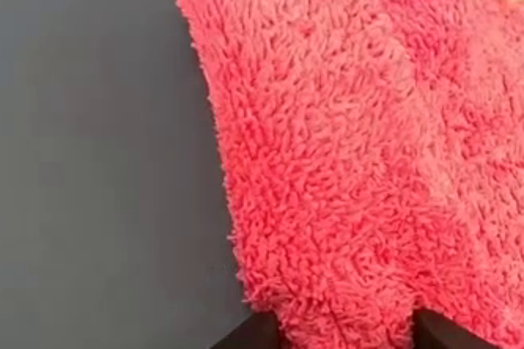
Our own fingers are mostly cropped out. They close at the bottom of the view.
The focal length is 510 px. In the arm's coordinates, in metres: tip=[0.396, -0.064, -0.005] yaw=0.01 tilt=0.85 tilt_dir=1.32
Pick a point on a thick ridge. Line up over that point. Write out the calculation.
Thick ridge: at (323, 197)
Going straight down, the gripper lands at: (342, 338)
Offset right in the image ~ -0.009 m
Offset up in the image ~ 0.025 m
Image right, in the arm's axes = (cos(yaw), sin(yaw)) = (cos(0.01), sin(0.01)) = (1.000, 0.010)
Image up, in the arm's axes = (-sin(yaw), cos(yaw)) = (-0.010, 1.000)
Move = offset right * image right + offset up * image up = -0.009 * (1.000, 0.010) + 0.025 * (-0.010, 1.000) = (-0.009, 0.025) m
Target = tip + move = (0.396, -0.064) + (-0.009, 0.025) = (0.387, -0.039) m
Length of the move = sqrt((-0.009)**2 + 0.025**2) = 0.027 m
Lined up before moving (within 0.02 m)? 0.027 >= 0.02, so no
